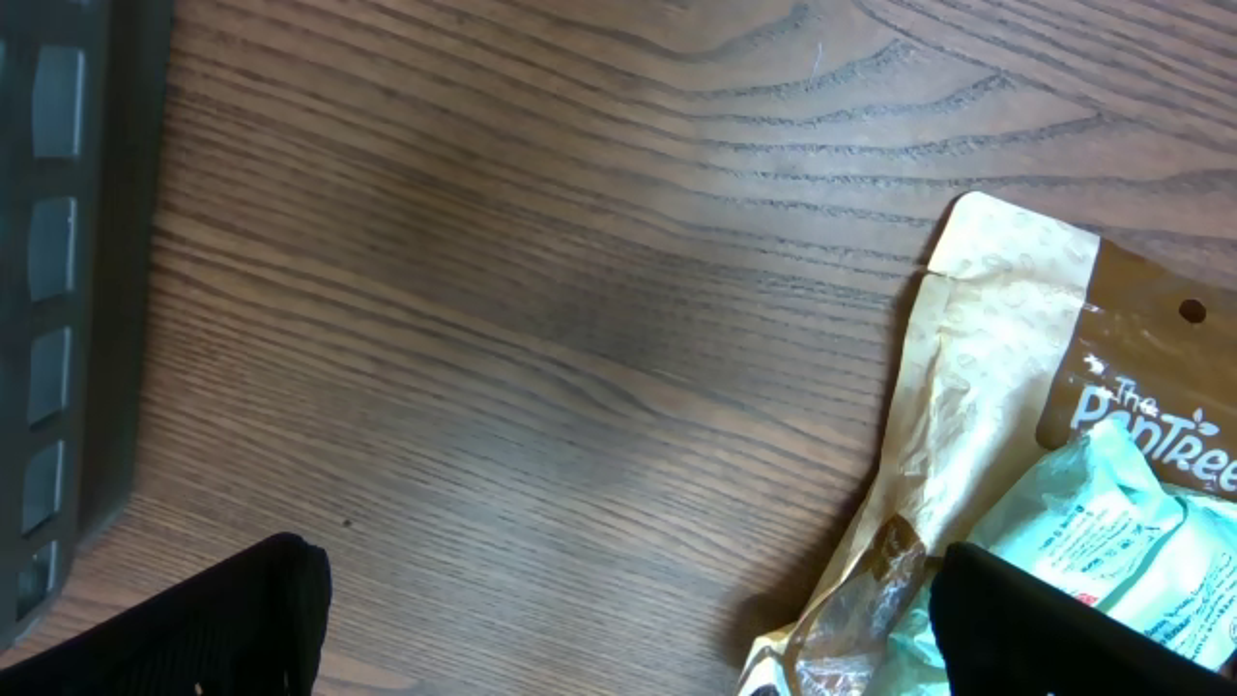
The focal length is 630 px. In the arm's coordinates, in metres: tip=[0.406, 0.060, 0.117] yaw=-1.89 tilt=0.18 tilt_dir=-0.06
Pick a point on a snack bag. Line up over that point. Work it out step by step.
Snack bag: at (1067, 339)
Going straight down, the gripper lands at: (635, 349)
Error right in the image ≈ 0.132 m
Error up in the image ≈ 0.012 m
Image right, in the arm's axes = (cos(yaw), sin(yaw)) = (cos(-1.89), sin(-1.89)) = (-0.314, -0.949)
Image up, in the arm's axes = (-sin(yaw), cos(yaw)) = (0.949, -0.314)
Move = error right · image right + error up · image up = 0.132 · (-0.314, -0.949) + 0.012 · (0.949, -0.314) = (-0.030, -0.129) m
Goal = tip + move = (0.406, 0.060) + (-0.030, -0.129) = (0.376, -0.069) m
Length of the move = √((-0.030)² + (-0.129)²) = 0.132 m
Already lined up (within 0.02 m)? 0.132 ≥ 0.02, so no
